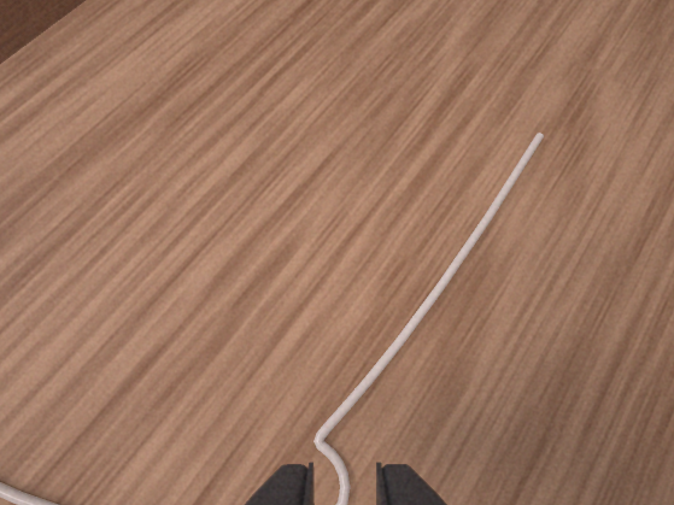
Which side of the fingers is the point at 121,43 on, and how far over (cm)? Answer: Left: 11.7 cm.
The point at 238,81 - right of the hand or not? Answer: No.
What left-right and up-down translation of the end effector aligns it with the point at 398,62, leaving depth alone (cm)? Answer: Right: 3.1 cm, then up: 13.6 cm.
Robot, how far up or down in your own frame do you need to shift to line up with the point at 238,81 (cm)? Answer: Up: 12.0 cm.
Going by the picture from the wrist, should the gripper shift up or shift down to point at the point at 121,43? Answer: Up.
How far in front of the tool tip does the point at 238,81 sit along the tool axis, ignoring sideways offset (cm)? Answer: 16.6 cm.
How far should the end effector advance along its axis to be level with the point at 121,43 (cm)? Answer: 16.4 cm.
